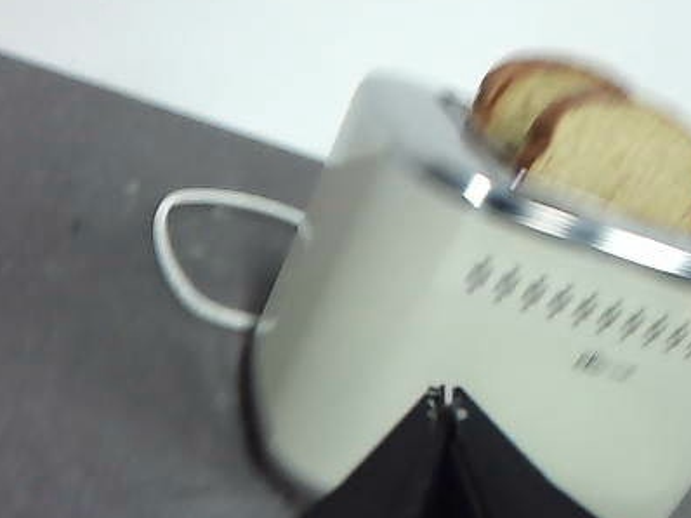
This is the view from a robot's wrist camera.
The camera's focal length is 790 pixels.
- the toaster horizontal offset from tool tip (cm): 8 to the right
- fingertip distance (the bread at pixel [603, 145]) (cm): 30
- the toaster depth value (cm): 36
